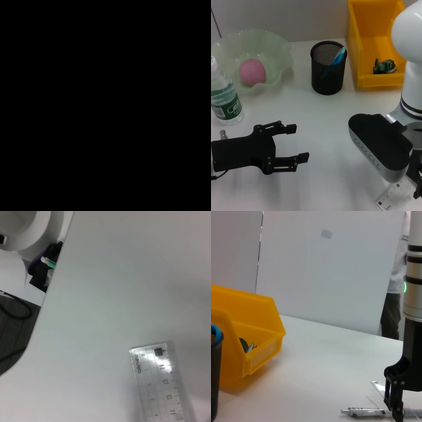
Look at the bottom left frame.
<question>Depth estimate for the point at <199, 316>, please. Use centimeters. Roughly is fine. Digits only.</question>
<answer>19</answer>
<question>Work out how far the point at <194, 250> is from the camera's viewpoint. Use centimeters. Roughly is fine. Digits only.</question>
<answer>19</answer>
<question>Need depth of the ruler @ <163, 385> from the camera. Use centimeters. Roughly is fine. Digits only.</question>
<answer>20</answer>
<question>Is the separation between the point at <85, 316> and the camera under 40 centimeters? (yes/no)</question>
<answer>Yes</answer>
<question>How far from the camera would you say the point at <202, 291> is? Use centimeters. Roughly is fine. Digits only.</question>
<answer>19</answer>
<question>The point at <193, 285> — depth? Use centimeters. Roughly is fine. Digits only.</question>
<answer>19</answer>
